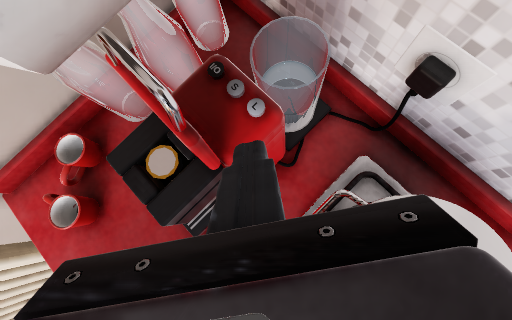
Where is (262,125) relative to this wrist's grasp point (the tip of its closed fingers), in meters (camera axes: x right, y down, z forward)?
(0.009, -0.033, 0.073)

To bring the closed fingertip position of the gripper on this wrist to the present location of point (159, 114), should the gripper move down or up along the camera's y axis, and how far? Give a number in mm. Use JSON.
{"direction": "up", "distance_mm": 28}

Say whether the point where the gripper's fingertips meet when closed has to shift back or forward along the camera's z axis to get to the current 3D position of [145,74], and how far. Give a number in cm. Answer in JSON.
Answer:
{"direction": "back", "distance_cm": 4.3}

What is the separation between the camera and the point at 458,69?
270 mm

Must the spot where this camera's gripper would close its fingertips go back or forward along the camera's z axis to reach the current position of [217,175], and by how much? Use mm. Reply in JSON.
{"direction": "forward", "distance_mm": 72}

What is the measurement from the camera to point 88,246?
1.536 ft

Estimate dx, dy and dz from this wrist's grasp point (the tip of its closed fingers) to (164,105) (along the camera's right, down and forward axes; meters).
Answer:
(-0.048, -0.028, -0.043)

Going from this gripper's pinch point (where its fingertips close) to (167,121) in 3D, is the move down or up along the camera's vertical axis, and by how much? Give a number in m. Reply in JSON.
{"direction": "up", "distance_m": 0.024}

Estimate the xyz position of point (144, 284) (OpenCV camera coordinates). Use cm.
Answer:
(-2.8, 3.1, 6.4)

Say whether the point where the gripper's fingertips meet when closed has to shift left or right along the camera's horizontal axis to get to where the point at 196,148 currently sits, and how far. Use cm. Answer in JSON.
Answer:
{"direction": "left", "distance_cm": 3.8}

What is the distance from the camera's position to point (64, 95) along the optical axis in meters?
0.458

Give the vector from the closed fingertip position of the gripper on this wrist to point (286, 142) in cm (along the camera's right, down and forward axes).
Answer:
(5.5, -2.8, 26.3)

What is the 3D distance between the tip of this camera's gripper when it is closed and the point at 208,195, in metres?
0.122

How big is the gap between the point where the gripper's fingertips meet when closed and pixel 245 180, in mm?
59

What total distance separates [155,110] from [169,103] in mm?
37

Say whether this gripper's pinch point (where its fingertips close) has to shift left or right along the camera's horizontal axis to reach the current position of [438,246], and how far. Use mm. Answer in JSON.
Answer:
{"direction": "right", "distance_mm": 42}

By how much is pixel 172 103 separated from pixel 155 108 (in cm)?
3.7

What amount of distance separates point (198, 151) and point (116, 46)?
0.259ft

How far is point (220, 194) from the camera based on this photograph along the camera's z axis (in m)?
0.120

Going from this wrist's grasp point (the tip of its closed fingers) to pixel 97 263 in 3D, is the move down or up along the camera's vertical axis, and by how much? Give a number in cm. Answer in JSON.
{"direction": "down", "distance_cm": 3.2}
